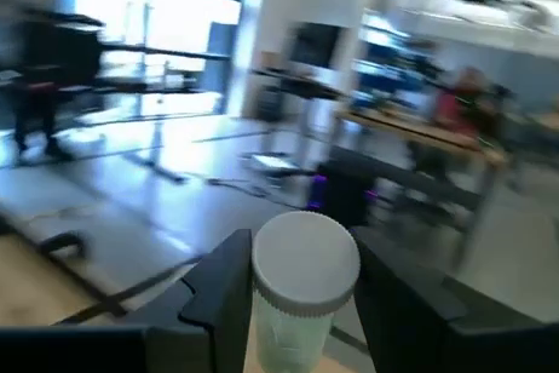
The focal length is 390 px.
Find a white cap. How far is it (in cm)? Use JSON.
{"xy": [305, 250], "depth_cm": 9.4}
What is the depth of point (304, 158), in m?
3.889
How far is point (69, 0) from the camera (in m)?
3.185
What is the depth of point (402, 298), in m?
0.072
